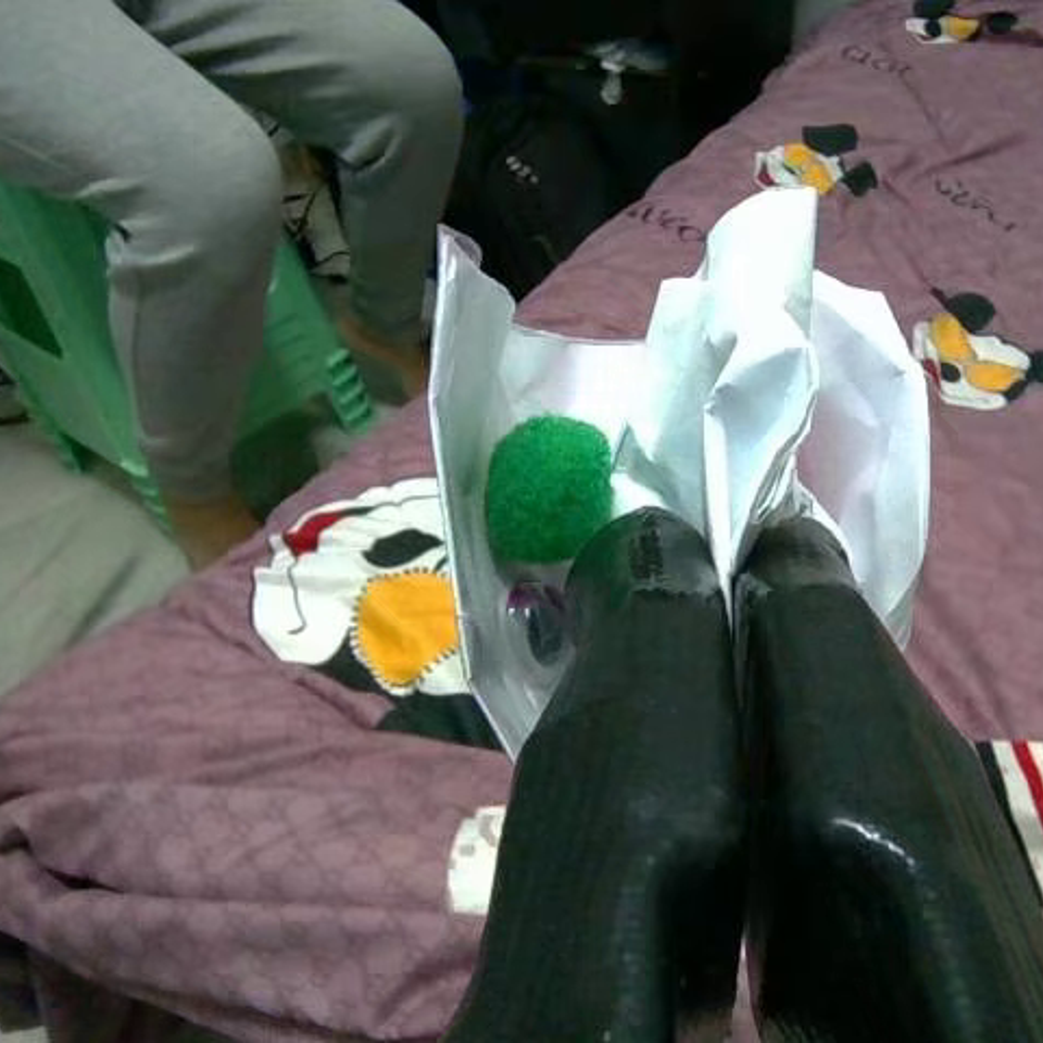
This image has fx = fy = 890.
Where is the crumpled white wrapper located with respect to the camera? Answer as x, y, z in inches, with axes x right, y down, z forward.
[0.6, -0.5, 3.4]
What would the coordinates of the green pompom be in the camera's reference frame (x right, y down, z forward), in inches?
[-0.4, -0.1, 4.2]
